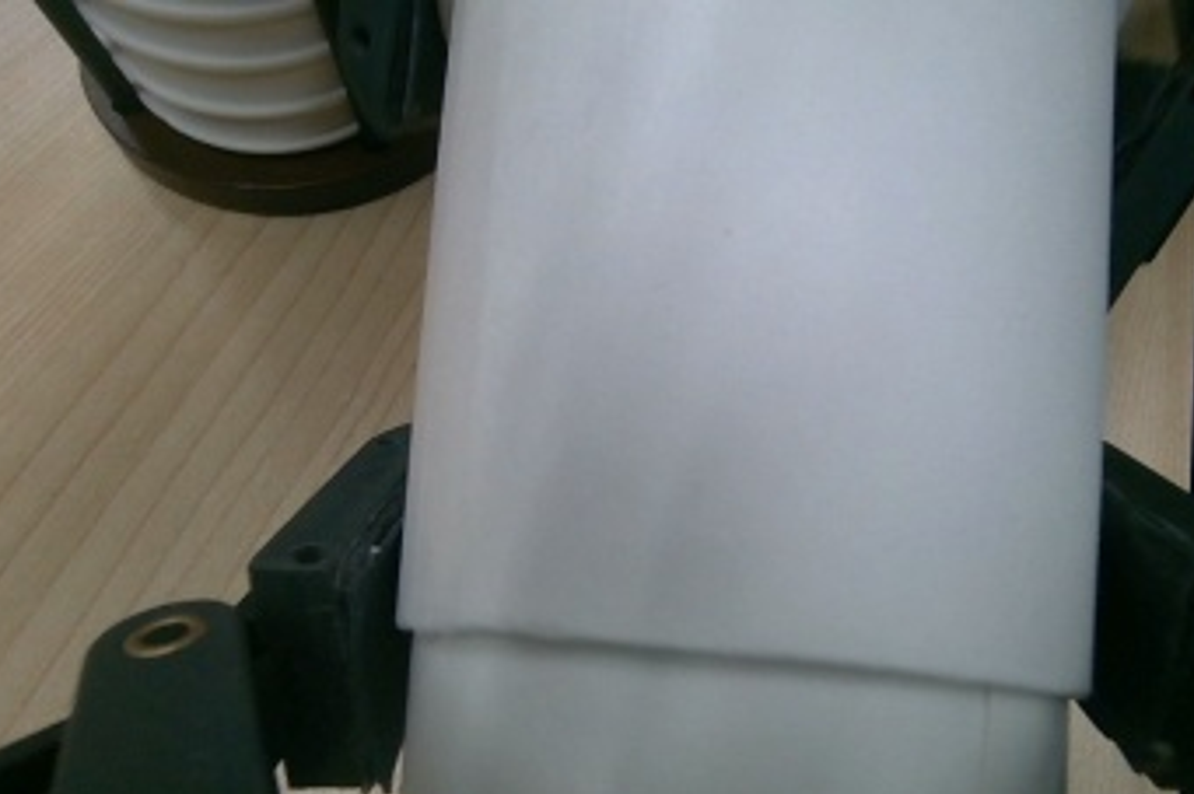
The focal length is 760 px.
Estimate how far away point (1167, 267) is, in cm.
22.1
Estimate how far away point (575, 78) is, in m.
0.06
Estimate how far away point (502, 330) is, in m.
0.07
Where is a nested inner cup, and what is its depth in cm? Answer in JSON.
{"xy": [726, 753], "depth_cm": 5.9}
